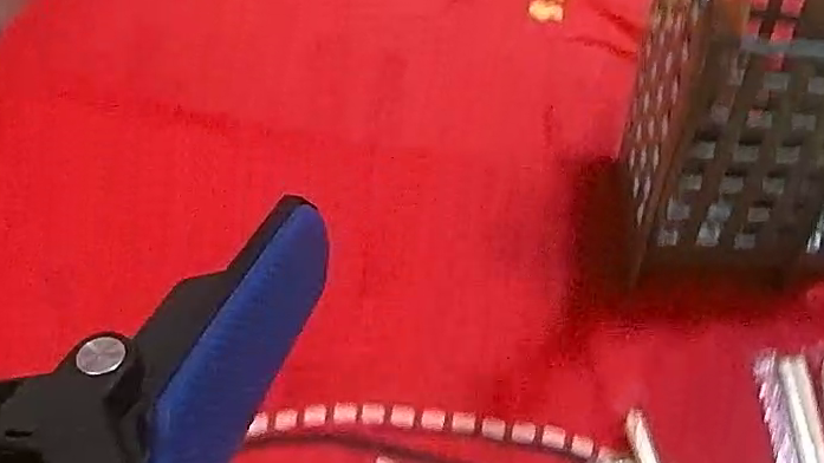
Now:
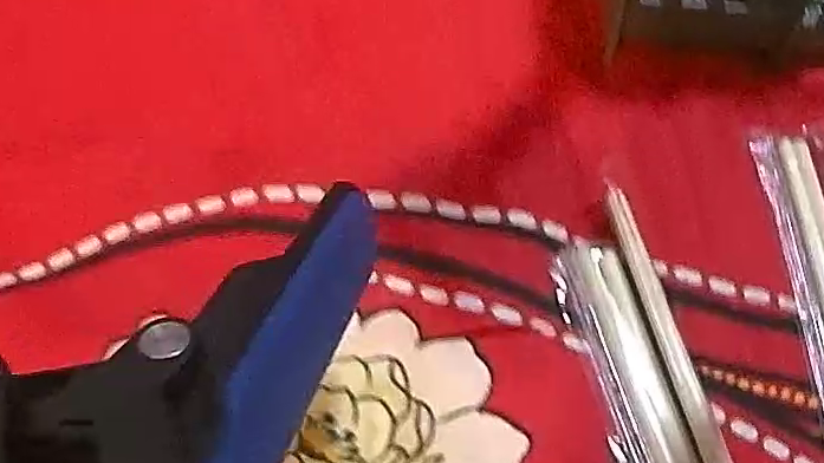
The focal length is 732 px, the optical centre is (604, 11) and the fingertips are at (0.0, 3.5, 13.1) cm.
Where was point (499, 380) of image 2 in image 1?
out of view
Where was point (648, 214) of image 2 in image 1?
[661, 429]
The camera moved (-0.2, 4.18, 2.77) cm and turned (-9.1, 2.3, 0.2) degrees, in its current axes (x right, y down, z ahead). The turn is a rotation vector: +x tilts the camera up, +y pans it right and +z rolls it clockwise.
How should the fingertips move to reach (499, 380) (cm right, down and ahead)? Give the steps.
In image 1: out of view, so can't triangulate
Depth ≈ 14.6 cm
Right of the camera ≈ -2.3 cm
Down from the camera ≈ 8.2 cm
Offset = (right, down, depth) − fingertips = (-2.3, 8.2, 14.6) − (0.0, 3.5, 13.1) = (-2.3, 4.7, 1.5) cm
Would the fingertips close on that exact spot? no
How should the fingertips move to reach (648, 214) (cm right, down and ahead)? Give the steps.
In image 1: (661, 429)
Lens distortion: too large to triangulate
Depth ≈ 18.7 cm
Right of the camera = (x − centre x) × depth ÷ focal length = (648 − 604) × 18.7 ÷ 732 = 1.1 cm
Down from the camera = (y − centre y) × depth ÷ focal length = (214 − 11) × 18.7 ÷ 732 = 5.2 cm
Offset = (right, down, depth) − fingertips = (1.1, 5.2, 18.7) − (0.0, 3.5, 13.1) = (1.1, 1.7, 5.6) cm
Would the fingertips close on that exact spot? no
